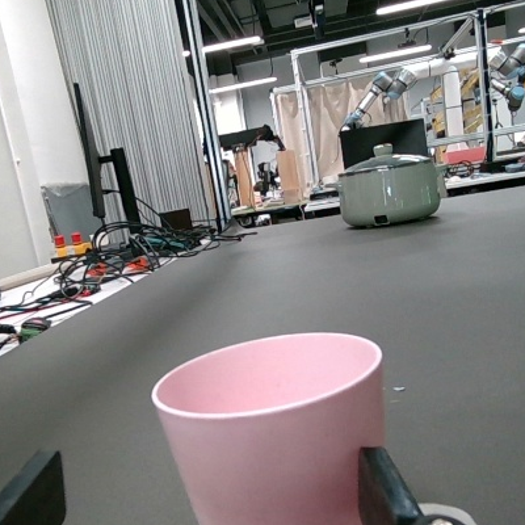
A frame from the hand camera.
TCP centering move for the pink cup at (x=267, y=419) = 1.5 cm to the right, 3.3 cm up
